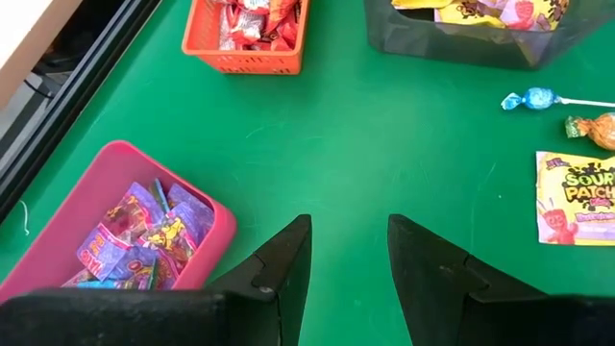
[request] From the camera, how far is the point at column 247, row 266? Answer in centimetres. Leave out the unit.
[reply] 6.8
[request] Could you estimate how far the point at column 306, row 187 is from the camera? Answer in centimetres. Leave out the unit.
[reply] 30.2
[request] How far does the camera sit from the point at column 598, row 110? Answer in centimetres. Leave out the unit.
[reply] 28.2
[request] Find the distance between the point at column 306, row 187 and the point at column 583, row 196. Answer in centimetres. Leave out the unit.
[reply] 24.0
[request] Does the point at column 525, row 251 sit beyond the 11 centimetres mark from the camera?
[reply] Yes.
[request] Could you tell me how far apart the point at column 489, row 158 and the point at column 525, row 251 really are? Answer in centimetres. Leave out the unit.
[reply] 8.6
[request] Quick sanity check: the point at column 583, row 196 more than 10 centimetres out from the camera?
[reply] Yes.
